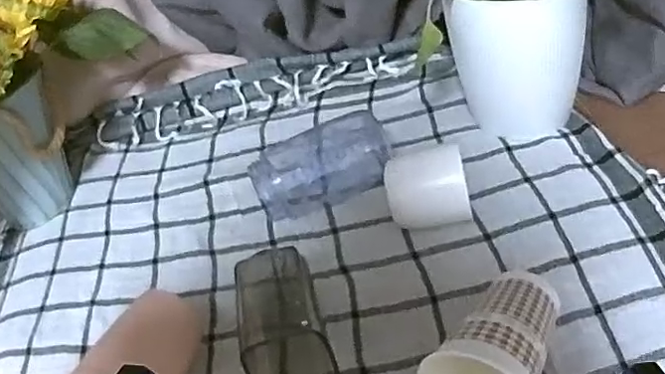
**Question:** Tallying items from right to left across the image, does the patterned paper cup near [492, 353] get tallied before the smoky grey tumbler?
**Answer:** yes

**Question:** If the patterned paper cup near [492, 353] and the smoky grey tumbler were packed into a tray keeping their left-to-right order from the photo, which end would the smoky grey tumbler go in, right or left?
**Answer:** left

**Question:** Which way in the image should the pink cup near [134, 349] be dragged so it ends up nearer the small white cup near [426, 188], right or left?
**Answer:** right

